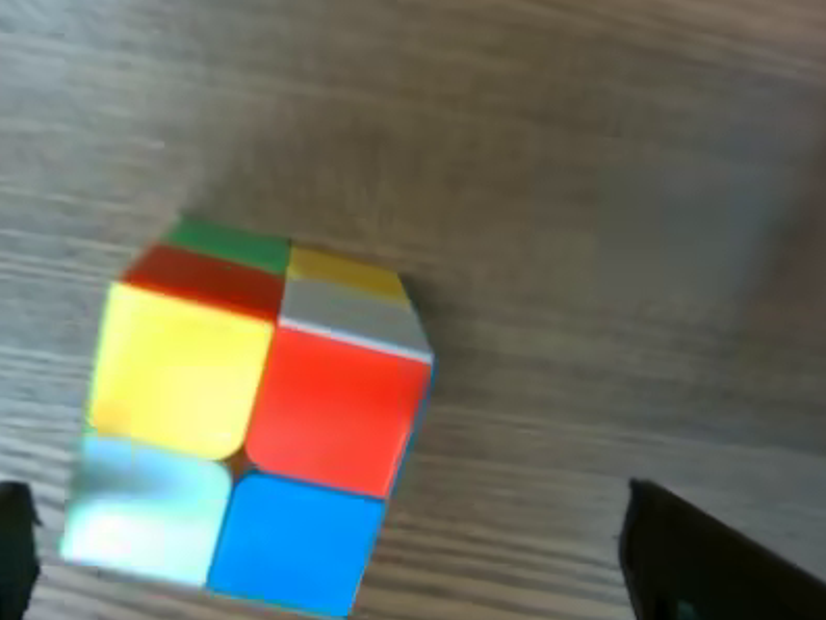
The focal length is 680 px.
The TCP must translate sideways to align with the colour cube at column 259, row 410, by 1 cm left.
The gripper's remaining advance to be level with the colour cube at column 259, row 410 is 1 cm.
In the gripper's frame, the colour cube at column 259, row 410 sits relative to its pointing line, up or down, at 1 cm up.
